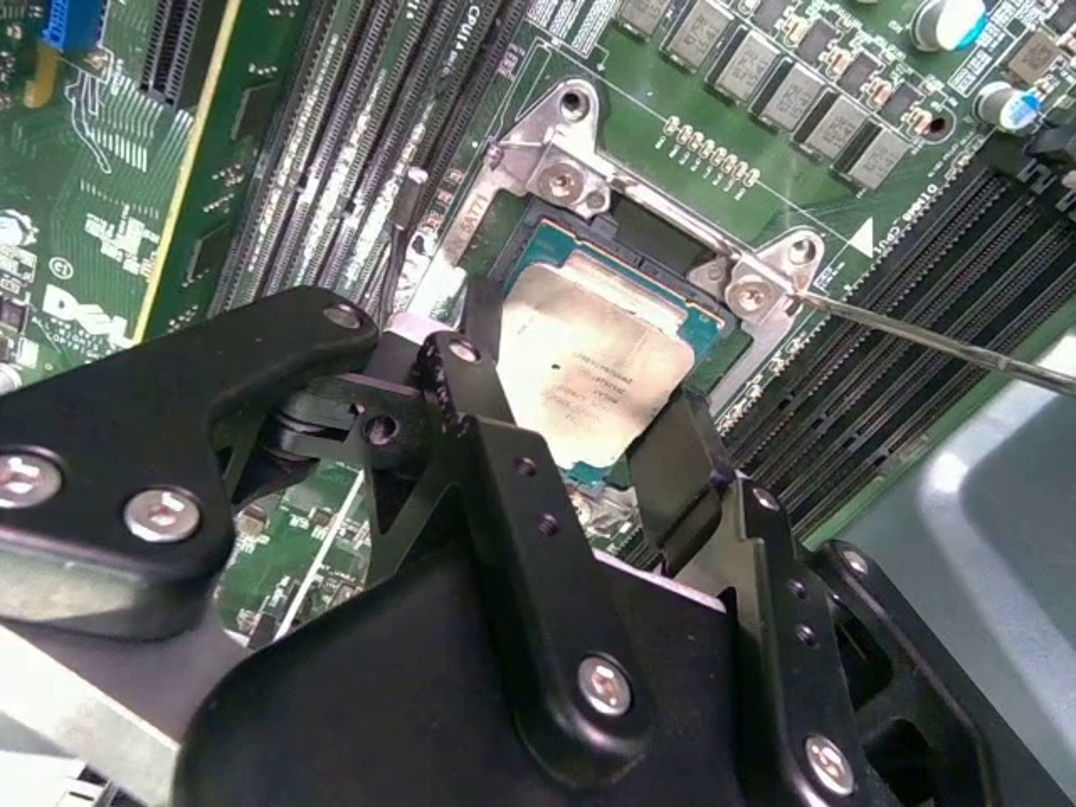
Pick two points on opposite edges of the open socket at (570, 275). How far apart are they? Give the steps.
True size ≈ 7.8 cm
Edge pixels: (467, 191), (728, 405)
Size in the image = sqrt((728 - 467)^2 + (405 - 191)^2) = 338 px
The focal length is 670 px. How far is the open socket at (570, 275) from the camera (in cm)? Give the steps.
Depth = focal length * true size / size in the image = 670 * 7.8 / 338 = 15.5 cm
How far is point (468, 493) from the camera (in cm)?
8.7
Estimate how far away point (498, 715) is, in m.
0.06
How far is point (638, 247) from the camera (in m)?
0.14
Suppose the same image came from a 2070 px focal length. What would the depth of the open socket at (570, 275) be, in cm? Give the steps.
Depth = focal length * true size / size in the image = 2070 * 7.8 / 338 = 47.8 cm
